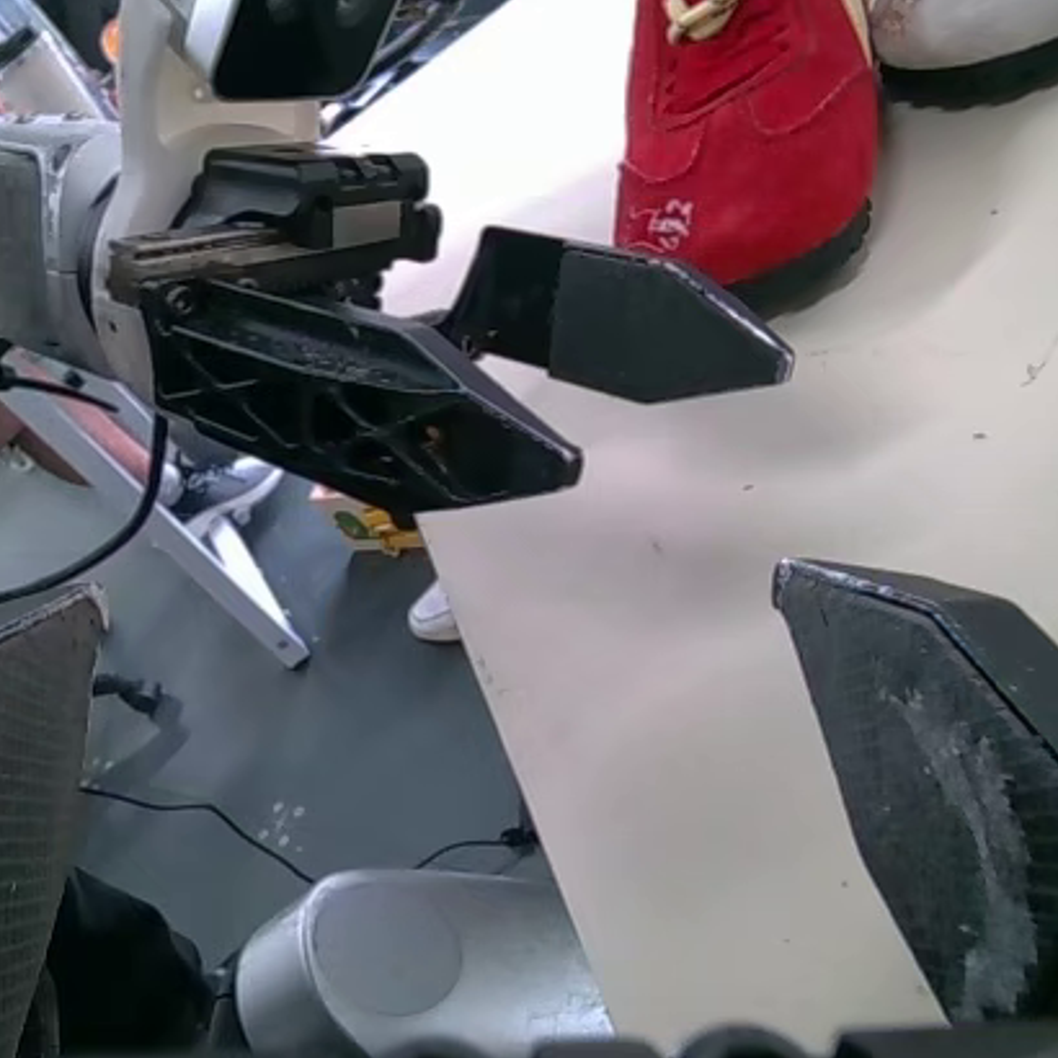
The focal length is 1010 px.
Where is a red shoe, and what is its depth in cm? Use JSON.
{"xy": [747, 174], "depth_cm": 25.1}
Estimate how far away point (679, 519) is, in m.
0.257
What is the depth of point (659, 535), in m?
0.257
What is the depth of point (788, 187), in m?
0.245
